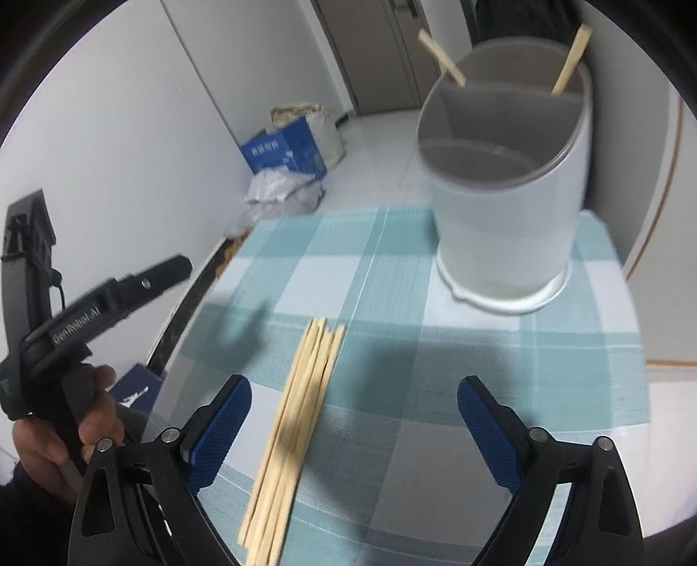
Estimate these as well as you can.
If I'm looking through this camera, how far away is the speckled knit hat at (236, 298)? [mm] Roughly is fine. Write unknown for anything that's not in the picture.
unknown
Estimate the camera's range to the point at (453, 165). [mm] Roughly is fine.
129 millimetres
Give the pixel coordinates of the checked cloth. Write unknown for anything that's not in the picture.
(392, 279)
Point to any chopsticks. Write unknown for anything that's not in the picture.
(291, 429)
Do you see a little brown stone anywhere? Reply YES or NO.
NO
